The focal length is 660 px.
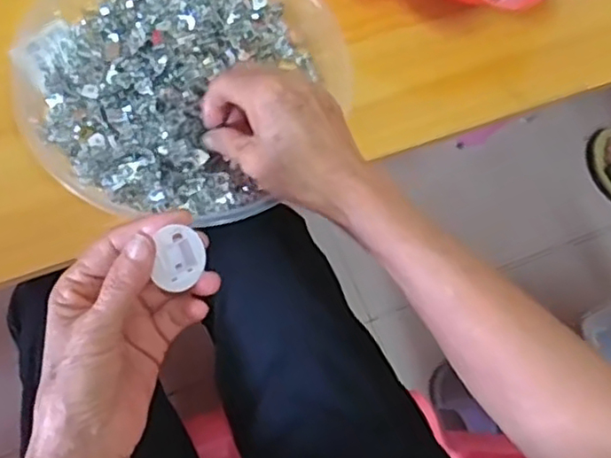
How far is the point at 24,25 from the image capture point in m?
0.470

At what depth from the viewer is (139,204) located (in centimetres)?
44.7

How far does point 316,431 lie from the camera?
51.6 centimetres

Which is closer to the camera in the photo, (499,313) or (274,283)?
(499,313)

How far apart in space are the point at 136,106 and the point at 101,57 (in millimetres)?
56

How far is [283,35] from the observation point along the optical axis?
516 mm

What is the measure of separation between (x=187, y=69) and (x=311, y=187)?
0.474 ft

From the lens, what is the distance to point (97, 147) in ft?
1.457

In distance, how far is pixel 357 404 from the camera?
520mm

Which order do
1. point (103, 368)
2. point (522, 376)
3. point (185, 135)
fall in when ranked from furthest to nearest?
point (185, 135) > point (522, 376) > point (103, 368)

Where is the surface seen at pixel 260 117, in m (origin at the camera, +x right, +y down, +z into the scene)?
(-0.029, -0.068, 0.399)

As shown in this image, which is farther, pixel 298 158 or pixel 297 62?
pixel 297 62

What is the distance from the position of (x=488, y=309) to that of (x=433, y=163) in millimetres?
821

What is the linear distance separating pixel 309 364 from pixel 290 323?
3.3cm

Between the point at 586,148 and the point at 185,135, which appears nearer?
the point at 185,135

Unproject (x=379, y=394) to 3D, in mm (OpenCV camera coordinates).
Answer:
(50, 123, 531)

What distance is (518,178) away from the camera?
116.9 centimetres

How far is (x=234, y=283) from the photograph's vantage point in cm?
52.1

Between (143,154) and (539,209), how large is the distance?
86.1 cm

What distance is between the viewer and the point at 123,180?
0.444m

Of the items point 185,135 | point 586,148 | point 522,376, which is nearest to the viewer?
point 522,376

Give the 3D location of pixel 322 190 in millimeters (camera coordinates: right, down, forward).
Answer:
(7, -23, 393)

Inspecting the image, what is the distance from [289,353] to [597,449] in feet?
0.717
